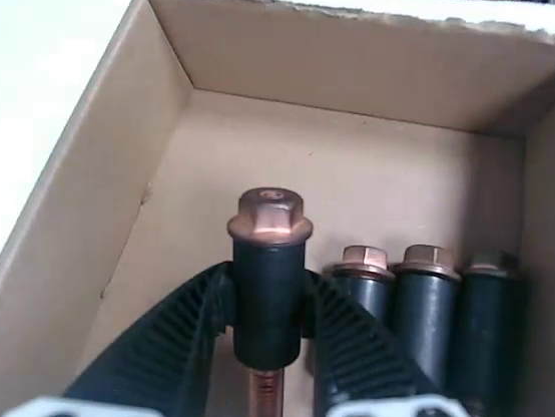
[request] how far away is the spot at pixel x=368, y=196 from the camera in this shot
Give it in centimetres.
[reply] The spot at pixel x=368, y=196 appears at a camera distance of 17.5 cm.
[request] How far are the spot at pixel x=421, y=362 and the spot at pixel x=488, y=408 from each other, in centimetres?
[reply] A string stretched from the spot at pixel x=421, y=362 to the spot at pixel x=488, y=408 would measure 2.1 cm.
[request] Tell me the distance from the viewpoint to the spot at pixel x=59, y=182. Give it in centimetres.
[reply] The spot at pixel x=59, y=182 lies at roughly 14.2 cm from the camera.
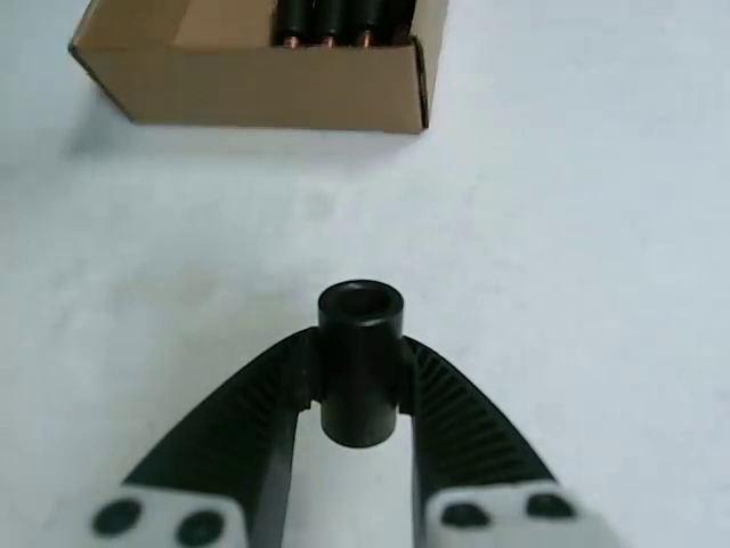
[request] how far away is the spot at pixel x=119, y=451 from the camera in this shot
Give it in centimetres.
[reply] The spot at pixel x=119, y=451 appears at a camera distance of 19.4 cm.
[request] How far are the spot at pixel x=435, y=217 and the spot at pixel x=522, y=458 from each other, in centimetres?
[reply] A string stretched from the spot at pixel x=435, y=217 to the spot at pixel x=522, y=458 would measure 13.9 cm.
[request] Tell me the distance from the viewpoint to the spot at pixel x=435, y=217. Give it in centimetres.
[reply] The spot at pixel x=435, y=217 lies at roughly 21.5 cm from the camera.
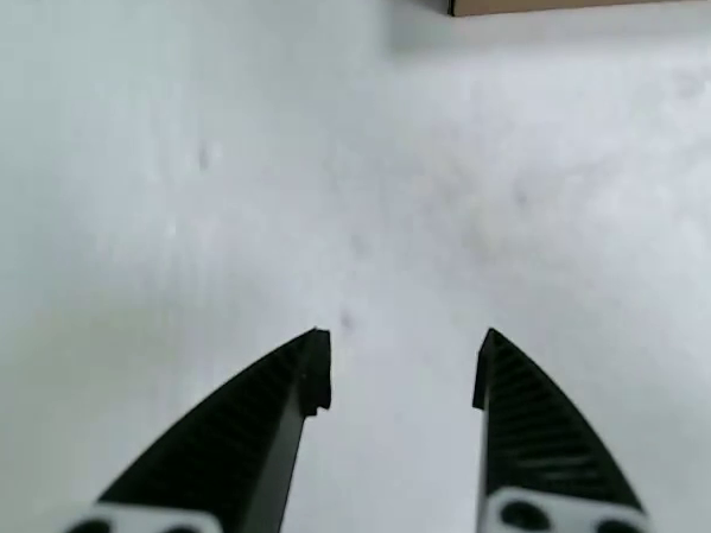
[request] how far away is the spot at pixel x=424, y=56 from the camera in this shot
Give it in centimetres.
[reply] The spot at pixel x=424, y=56 appears at a camera distance of 25.7 cm.
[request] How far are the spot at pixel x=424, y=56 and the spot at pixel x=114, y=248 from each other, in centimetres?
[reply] A string stretched from the spot at pixel x=424, y=56 to the spot at pixel x=114, y=248 would measure 17.1 cm.
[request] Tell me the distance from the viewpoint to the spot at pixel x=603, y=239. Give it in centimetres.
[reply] The spot at pixel x=603, y=239 lies at roughly 23.4 cm from the camera.
